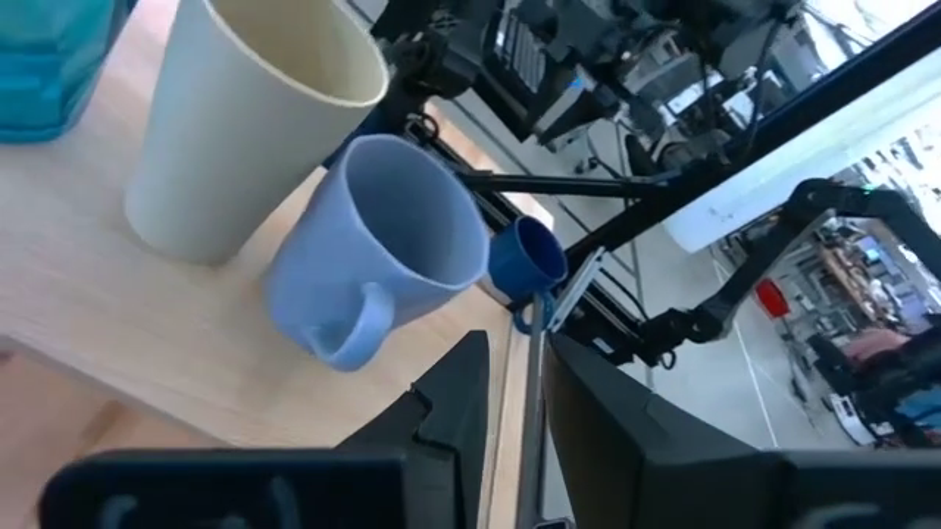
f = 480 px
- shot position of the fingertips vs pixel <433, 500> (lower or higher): higher
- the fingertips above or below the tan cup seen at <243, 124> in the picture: below
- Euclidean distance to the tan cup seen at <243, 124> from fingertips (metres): 0.139
